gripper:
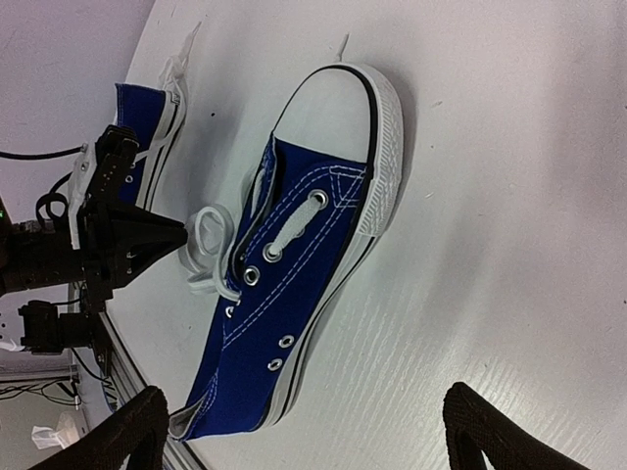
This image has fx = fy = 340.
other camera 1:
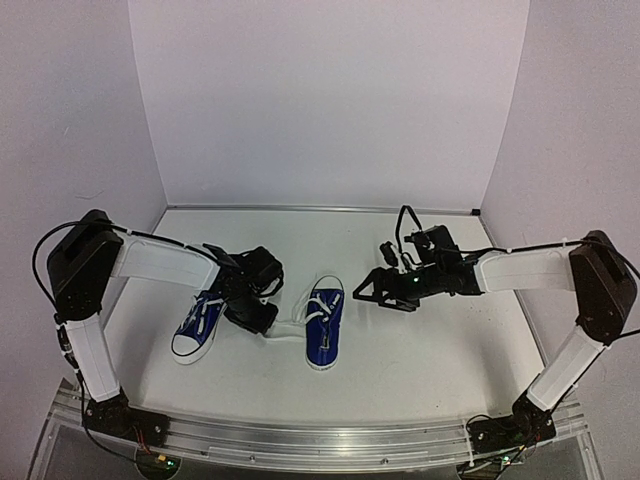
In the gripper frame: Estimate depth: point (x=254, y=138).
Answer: Around 0.258 m
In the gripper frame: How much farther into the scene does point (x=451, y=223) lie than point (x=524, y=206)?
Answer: Around 0.024 m
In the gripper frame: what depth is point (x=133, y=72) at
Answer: Around 0.516 m
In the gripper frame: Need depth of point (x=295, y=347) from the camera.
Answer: Around 0.181 m
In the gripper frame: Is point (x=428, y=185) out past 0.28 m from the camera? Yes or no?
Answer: No
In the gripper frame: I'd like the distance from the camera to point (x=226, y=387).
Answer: Around 0.173 m
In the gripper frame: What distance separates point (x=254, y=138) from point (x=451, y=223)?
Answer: Around 0.168 m
